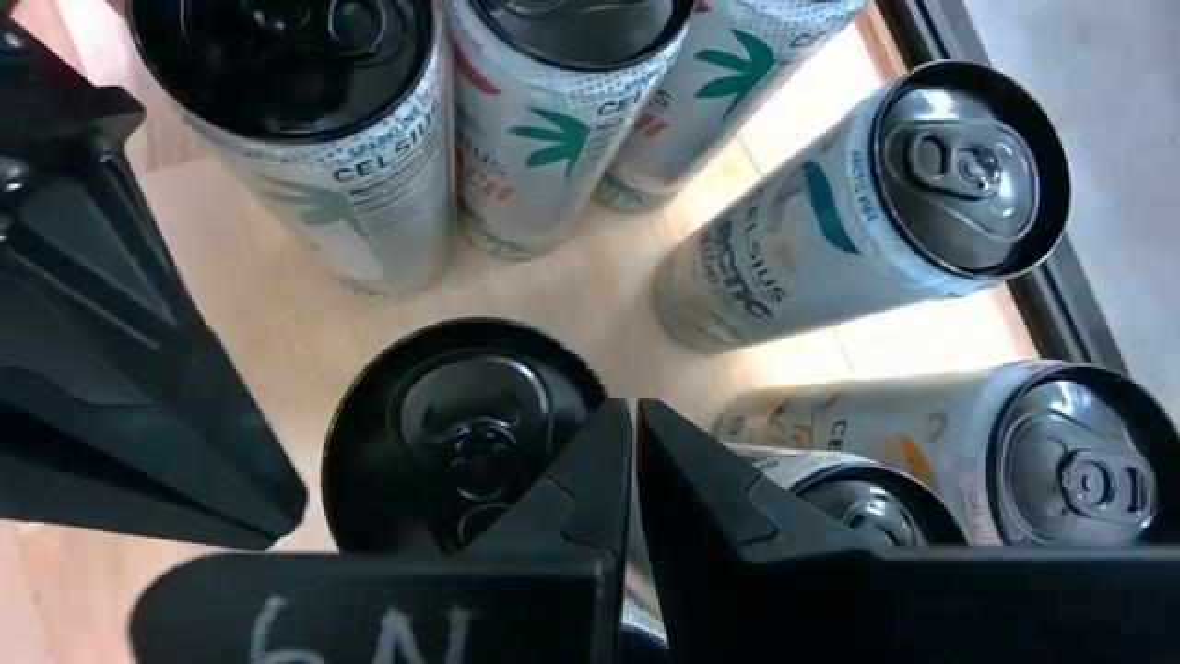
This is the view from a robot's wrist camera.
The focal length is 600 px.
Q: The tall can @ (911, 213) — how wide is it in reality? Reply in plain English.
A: I'd estimate 4.7 cm.
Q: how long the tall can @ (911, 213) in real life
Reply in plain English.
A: 15.7 cm or so.
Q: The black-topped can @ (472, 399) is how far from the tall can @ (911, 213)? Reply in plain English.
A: They're about 10.5 cm apart.
